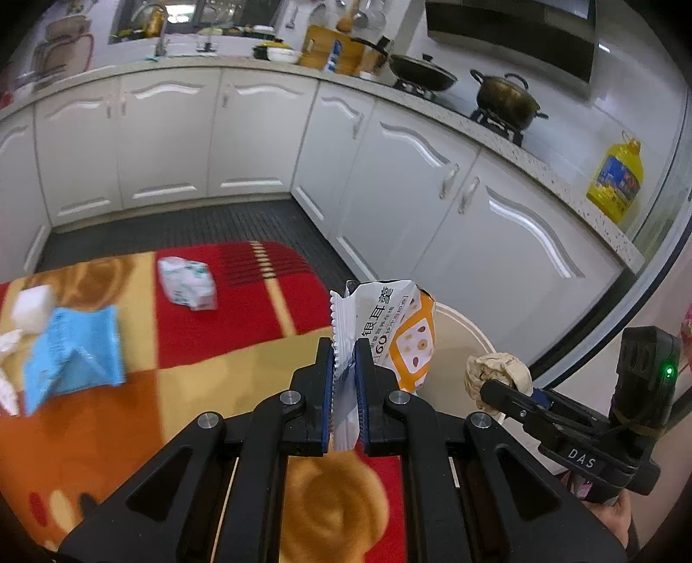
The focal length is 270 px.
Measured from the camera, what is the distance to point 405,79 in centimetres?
88.5

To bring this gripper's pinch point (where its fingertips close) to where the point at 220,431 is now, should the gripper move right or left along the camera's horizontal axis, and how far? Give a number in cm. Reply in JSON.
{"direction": "left", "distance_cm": 3.5}

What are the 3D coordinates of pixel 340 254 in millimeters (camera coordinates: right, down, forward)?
(-9, -123, 1120)

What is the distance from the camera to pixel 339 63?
3.397ft

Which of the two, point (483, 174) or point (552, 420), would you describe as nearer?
point (552, 420)

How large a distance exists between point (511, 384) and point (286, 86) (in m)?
1.31

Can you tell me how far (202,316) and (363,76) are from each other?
1.43 meters

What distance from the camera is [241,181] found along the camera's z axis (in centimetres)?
122.2

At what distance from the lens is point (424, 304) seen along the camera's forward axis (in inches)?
6.46

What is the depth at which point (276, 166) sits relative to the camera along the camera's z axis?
1260 mm

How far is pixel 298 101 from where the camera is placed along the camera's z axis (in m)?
1.04

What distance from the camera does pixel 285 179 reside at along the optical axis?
1.35 meters

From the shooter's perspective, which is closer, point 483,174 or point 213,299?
point 213,299

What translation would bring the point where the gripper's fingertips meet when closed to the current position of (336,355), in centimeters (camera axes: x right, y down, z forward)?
(-0.2, -0.5, -2.3)

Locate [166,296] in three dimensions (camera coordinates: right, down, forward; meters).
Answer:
(-0.181, 0.013, 0.231)

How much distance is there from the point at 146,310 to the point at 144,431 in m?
0.12

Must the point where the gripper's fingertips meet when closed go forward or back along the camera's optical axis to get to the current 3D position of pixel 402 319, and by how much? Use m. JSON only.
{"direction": "forward", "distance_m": 0.024}

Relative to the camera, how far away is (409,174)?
741 mm

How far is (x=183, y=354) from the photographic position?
19.8 cm

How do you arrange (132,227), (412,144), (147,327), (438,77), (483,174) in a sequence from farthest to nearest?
(132,227)
(438,77)
(412,144)
(483,174)
(147,327)

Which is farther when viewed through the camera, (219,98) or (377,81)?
(377,81)

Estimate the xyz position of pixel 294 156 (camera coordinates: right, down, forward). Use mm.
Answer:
(-249, -661, 1264)

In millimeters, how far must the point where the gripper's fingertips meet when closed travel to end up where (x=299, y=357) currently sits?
116

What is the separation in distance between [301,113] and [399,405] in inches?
53.11

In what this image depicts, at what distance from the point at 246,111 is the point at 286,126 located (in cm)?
22.3

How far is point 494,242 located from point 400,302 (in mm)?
551

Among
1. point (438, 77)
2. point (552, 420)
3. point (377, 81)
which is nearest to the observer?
point (552, 420)
